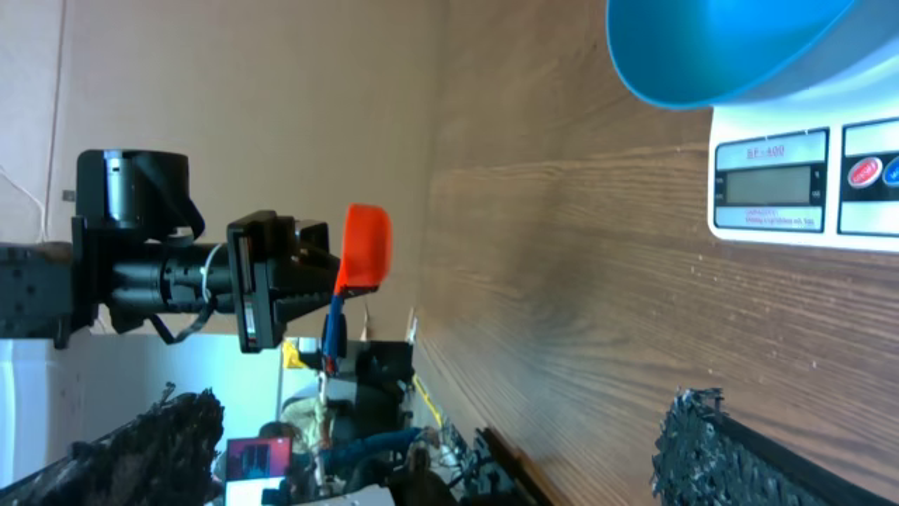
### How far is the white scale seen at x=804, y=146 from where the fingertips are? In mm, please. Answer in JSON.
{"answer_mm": 269}

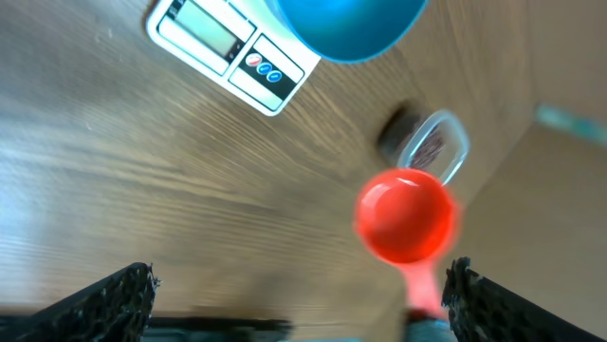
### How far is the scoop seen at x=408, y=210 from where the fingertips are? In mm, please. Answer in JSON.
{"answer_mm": 148}

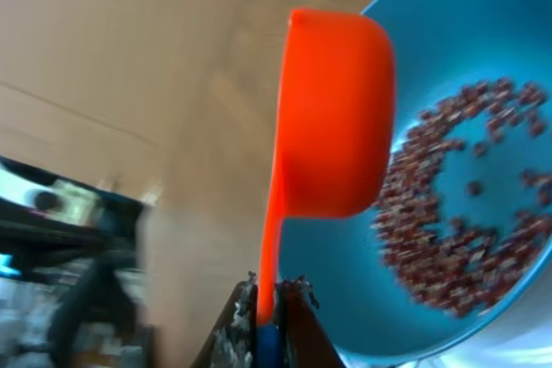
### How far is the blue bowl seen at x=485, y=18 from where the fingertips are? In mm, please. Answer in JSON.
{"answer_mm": 161}

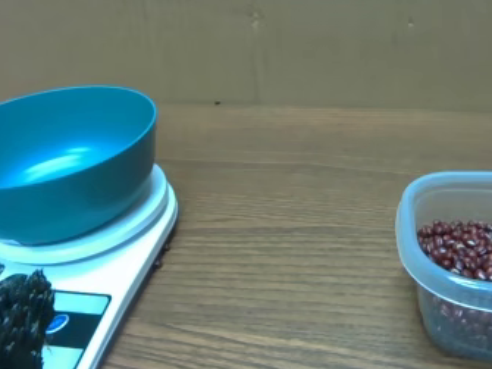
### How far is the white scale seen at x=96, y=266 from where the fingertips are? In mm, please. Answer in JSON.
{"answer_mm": 290}

